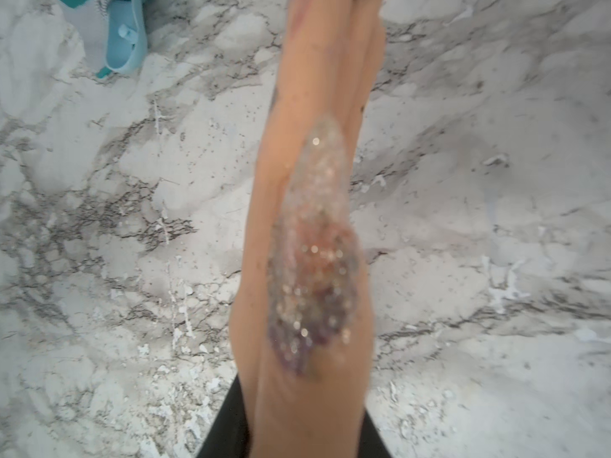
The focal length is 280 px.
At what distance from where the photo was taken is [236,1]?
0.691 feet

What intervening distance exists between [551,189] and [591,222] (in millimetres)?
23

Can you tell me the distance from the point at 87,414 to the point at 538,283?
1.389ft

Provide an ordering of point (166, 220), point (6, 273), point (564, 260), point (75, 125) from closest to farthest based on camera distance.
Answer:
point (564, 260)
point (166, 220)
point (75, 125)
point (6, 273)

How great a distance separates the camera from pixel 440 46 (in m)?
0.170

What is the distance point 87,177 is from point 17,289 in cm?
19.3

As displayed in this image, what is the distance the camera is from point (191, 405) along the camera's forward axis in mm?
247

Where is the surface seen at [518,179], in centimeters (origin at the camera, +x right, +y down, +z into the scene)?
(11.5, -2.5, 16.3)

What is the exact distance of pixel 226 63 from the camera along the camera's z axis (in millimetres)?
216

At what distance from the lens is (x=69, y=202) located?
287 millimetres

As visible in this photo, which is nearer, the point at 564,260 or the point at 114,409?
the point at 564,260

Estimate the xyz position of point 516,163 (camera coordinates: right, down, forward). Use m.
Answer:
(0.114, -0.033, 0.163)

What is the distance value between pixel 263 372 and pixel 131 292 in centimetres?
26.2

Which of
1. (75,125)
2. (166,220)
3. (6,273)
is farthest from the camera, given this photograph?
(6,273)

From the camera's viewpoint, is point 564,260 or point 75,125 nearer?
point 564,260

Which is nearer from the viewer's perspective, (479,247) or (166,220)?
(479,247)

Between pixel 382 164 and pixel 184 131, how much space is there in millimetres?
165

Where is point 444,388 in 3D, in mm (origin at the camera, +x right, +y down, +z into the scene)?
(84, 90, 180)

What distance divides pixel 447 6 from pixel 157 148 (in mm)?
234

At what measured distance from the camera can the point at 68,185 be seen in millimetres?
287

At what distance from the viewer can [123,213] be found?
10.32 inches

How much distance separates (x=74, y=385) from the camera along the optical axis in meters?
0.303

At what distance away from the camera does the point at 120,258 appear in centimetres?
26.7
